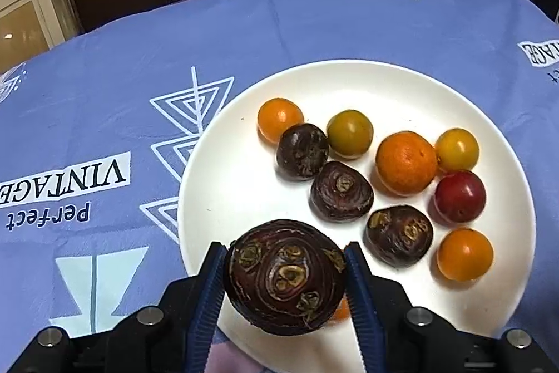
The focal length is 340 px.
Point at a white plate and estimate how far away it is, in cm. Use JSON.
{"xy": [231, 189], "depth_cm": 24.8}
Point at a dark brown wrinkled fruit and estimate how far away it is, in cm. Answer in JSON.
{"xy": [283, 282], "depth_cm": 9.9}
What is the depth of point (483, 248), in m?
0.188
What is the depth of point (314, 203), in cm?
23.1
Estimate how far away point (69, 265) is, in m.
0.230
